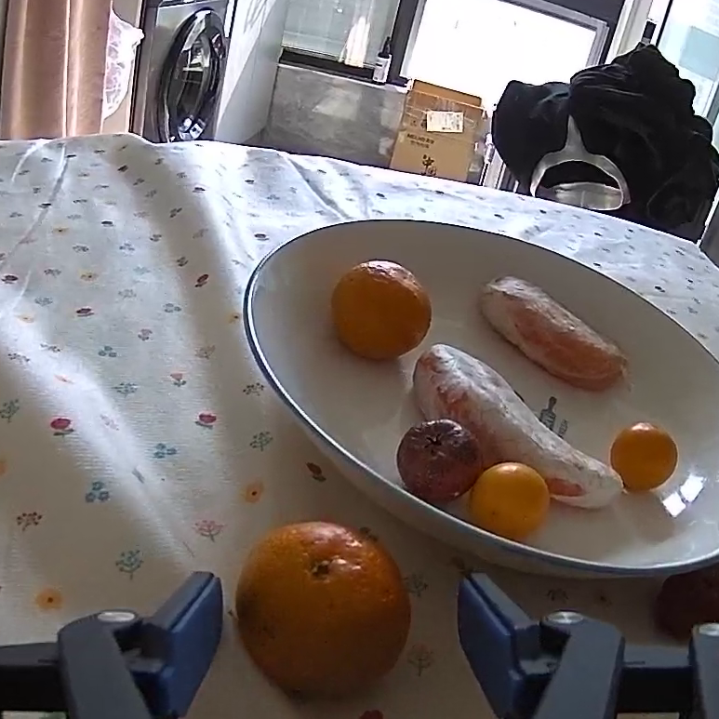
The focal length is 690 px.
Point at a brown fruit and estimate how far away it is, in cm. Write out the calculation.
Pixel: (441, 462)
Edges: (399, 472), (480, 450)
Span in pixels = sqrt((480 - 399)**2 + (472 - 450)**2) = 84 px
True span ~ 2.6 cm
Distance = focal length * true span / span in pixels = 690 * 2.6 / 84 = 21.4 cm
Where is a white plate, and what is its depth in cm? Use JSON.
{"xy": [352, 404], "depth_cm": 25.2}
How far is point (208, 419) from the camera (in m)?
0.24
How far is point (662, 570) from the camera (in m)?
0.17
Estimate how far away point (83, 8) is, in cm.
100.6
